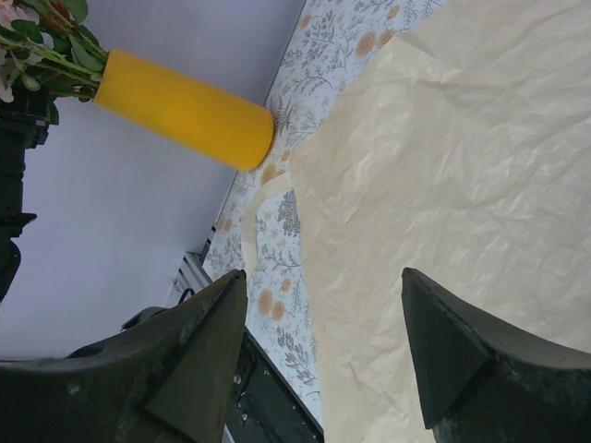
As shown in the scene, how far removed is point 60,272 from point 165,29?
502 mm

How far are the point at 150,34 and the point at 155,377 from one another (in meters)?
0.76

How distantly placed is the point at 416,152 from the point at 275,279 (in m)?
0.28

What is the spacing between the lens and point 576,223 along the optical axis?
0.934ft

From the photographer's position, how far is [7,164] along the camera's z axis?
50.7 cm

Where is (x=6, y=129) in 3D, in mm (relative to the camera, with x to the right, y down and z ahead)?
(-349, -111, 509)

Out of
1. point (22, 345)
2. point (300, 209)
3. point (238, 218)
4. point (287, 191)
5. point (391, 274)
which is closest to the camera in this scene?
point (391, 274)

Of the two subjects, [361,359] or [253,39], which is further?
[253,39]

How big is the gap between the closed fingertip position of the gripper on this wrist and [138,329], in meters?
0.07

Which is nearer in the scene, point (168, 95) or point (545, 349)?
point (545, 349)

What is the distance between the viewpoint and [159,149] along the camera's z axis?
81.4cm

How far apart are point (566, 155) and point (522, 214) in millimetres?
57

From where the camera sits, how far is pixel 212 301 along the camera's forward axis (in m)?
0.11

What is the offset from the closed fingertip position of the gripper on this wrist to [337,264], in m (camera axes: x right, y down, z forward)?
(0.042, 0.033, 0.345)

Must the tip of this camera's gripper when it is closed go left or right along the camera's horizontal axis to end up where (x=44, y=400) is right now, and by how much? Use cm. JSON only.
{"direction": "left", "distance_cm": 4.1}

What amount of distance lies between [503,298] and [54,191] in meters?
0.76

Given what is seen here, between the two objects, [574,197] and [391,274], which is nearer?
[574,197]

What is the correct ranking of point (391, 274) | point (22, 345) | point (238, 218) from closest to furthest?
point (391, 274) < point (238, 218) < point (22, 345)

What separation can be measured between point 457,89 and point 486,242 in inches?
6.64

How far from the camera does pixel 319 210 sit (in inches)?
21.47

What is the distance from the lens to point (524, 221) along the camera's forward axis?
0.32m

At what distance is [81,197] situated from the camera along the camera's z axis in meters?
0.78

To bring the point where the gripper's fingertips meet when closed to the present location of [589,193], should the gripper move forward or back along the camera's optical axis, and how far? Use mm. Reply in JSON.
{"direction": "forward", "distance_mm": 134}

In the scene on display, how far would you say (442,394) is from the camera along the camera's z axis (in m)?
0.09

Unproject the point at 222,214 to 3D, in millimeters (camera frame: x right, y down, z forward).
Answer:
(-145, -13, 812)

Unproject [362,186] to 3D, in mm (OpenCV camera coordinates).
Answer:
(83, -43, 491)

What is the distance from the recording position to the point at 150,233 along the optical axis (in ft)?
2.84
